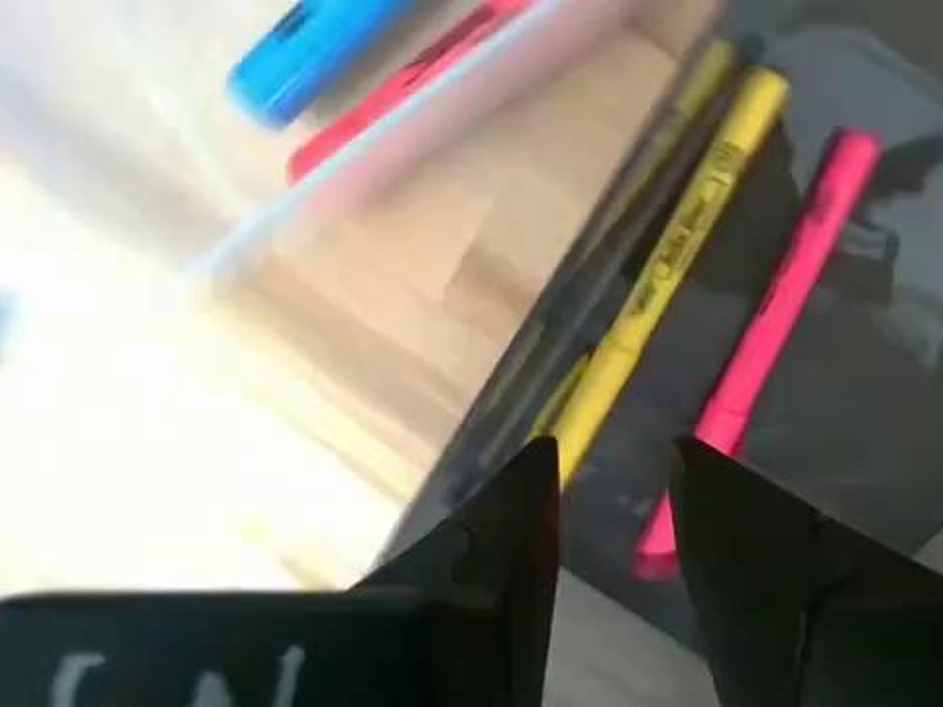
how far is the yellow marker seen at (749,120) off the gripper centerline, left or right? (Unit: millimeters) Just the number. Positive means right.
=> +35
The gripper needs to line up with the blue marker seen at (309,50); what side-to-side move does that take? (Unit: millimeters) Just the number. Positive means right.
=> -71
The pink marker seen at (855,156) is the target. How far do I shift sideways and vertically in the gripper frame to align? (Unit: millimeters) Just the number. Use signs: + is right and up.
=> (+61, +49)
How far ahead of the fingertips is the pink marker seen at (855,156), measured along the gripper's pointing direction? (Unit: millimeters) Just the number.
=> 65
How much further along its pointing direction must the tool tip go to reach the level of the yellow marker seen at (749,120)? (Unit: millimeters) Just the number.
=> 68
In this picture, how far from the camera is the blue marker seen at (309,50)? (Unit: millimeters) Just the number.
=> 153
